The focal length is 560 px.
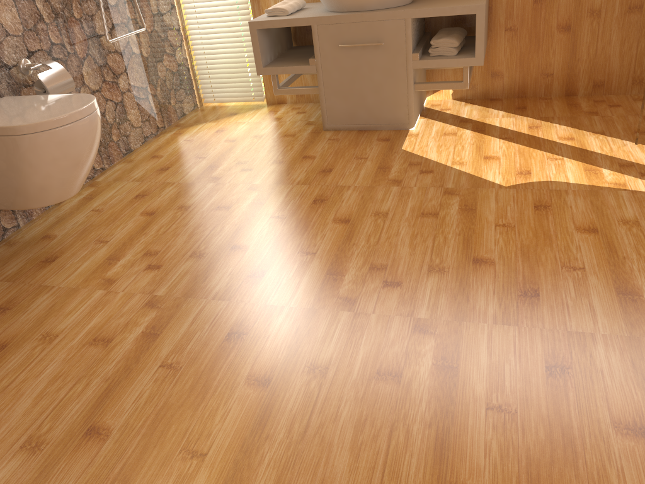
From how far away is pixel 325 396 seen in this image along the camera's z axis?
132 cm

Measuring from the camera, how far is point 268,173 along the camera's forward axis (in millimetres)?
2545

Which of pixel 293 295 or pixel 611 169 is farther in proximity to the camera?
pixel 611 169

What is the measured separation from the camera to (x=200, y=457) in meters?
1.21

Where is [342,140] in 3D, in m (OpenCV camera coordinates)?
(0.10, -0.51, 2.81)

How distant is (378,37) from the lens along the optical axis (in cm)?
264

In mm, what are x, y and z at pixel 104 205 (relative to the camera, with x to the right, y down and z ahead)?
(-952, -161, 2443)

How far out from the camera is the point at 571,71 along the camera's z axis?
2.94 meters

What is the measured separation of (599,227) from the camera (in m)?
1.84

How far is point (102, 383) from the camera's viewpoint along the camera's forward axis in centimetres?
145

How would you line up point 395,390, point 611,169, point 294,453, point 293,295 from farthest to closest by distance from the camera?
point 611,169, point 293,295, point 395,390, point 294,453

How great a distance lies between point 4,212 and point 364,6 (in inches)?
71.4

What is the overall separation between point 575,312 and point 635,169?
996 mm

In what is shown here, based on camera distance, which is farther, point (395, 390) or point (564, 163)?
point (564, 163)

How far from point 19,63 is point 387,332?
6.06 feet

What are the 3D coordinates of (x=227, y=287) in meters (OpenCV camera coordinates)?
(-0.30, 0.14, 1.77)

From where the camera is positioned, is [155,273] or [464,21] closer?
[155,273]

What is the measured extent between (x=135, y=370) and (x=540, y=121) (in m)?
2.21

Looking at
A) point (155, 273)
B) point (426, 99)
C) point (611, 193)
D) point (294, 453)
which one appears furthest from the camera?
point (426, 99)

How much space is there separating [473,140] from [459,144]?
0.27 feet

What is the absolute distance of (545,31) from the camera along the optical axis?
288 centimetres

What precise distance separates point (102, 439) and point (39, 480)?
0.15 m

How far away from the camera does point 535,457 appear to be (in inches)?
44.0
